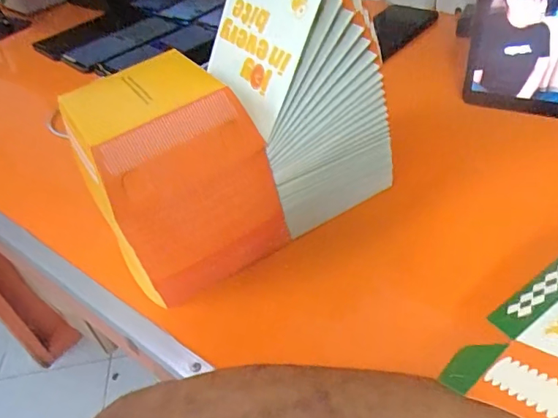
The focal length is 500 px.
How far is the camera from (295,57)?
325mm

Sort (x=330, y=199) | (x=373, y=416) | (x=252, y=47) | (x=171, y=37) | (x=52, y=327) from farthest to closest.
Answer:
(x=52, y=327) → (x=171, y=37) → (x=330, y=199) → (x=252, y=47) → (x=373, y=416)

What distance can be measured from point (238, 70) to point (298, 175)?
0.290 feet

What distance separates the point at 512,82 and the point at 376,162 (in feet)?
0.63

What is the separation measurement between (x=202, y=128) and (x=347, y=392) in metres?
0.17

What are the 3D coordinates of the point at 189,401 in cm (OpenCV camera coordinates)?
(-4.3, 9.3, 24.7)

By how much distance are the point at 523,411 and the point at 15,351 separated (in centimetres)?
161.0

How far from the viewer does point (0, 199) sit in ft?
3.31

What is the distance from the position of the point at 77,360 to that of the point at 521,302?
1.38m

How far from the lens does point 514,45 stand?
0.47 meters

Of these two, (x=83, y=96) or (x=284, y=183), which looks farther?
(x=284, y=183)

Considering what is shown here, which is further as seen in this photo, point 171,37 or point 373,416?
point 171,37

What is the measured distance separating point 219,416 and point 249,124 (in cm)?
17.2

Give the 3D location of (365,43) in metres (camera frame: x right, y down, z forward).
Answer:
(0.060, -0.115, 0.346)

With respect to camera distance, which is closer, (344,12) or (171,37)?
(344,12)

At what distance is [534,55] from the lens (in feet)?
1.52

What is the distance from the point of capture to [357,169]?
402mm

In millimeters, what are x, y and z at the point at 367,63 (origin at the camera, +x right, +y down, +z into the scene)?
(63, -103, 355)

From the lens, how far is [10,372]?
59.40 inches

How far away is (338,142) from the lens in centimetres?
37.7

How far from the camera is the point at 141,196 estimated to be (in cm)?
30.8

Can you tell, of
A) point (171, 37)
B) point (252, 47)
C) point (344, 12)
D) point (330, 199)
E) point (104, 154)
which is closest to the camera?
point (104, 154)

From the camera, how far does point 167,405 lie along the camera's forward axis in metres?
0.25
